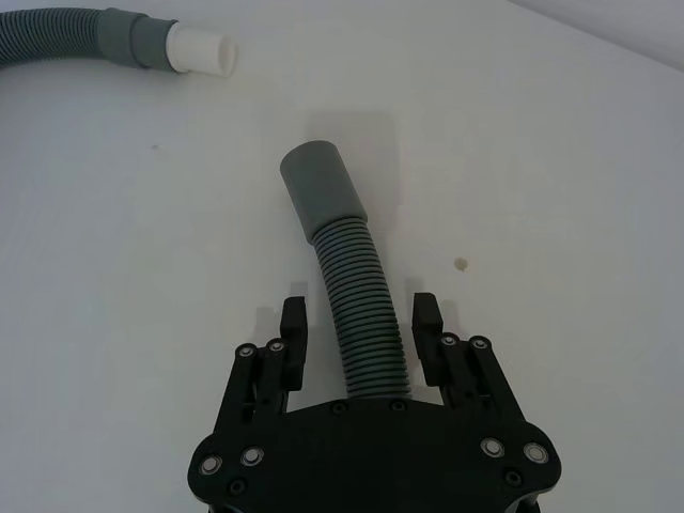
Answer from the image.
(1) For the surface at (1, 121) and the hollow cuff at (319, 185), whose distance to the camera is larger?
Solution: surface at (1, 121)
(2) the depth at the surface at (145, 300) in mm? A rough figure will do. Number only.
Solution: 178
(3) Nearer to camera: the surface at (89, 70), or the surface at (88, 362)?
Solution: surface at (88, 362)
(4) In this picture, how far from the camera is the surface at (149, 441) in mm? A rough figure will do. Number only.
Solution: 162
(5) From this vantage point, how far off is the surface at (208, 281) in mm? A rough figure will do. Number only.
Solution: 180
(6) Calculate the distance from the surface at (88, 362) to the hollow cuff at (319, 185). I need it in mm. A rough figure will do. Number only.
Solution: 121
(7) The surface at (450, 311) — depth in mm? A rough figure will do. Number only.
Solution: 178
(8) How far is the surface at (149, 441) from the surface at (89, 70) in mm? A rough figure will do. Number only.
Solution: 189
